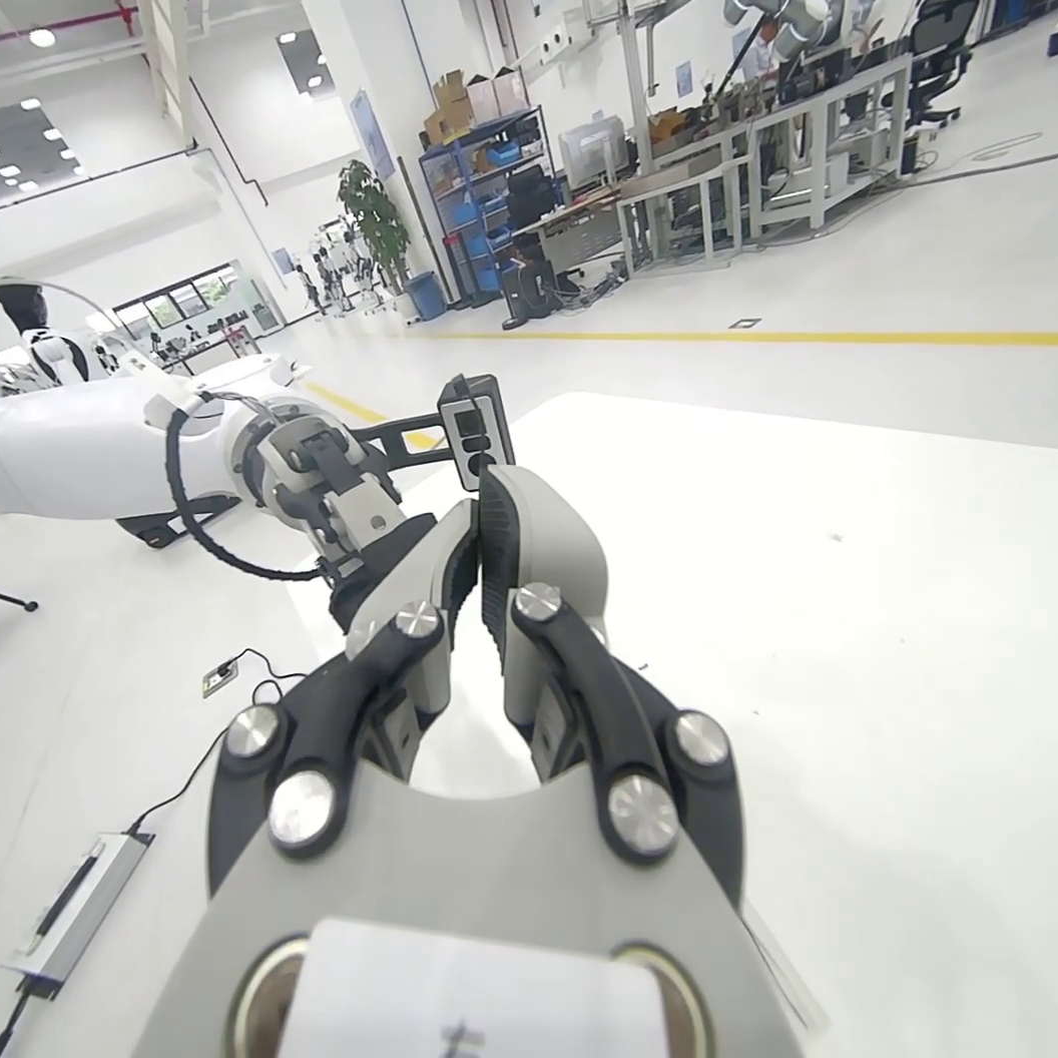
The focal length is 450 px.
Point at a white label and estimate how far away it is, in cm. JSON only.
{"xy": [378, 990], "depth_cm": 4.3}
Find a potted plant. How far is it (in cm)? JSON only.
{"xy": [364, 196], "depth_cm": 478.5}
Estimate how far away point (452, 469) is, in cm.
73.7
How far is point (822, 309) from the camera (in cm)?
223.4
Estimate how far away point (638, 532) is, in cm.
47.4
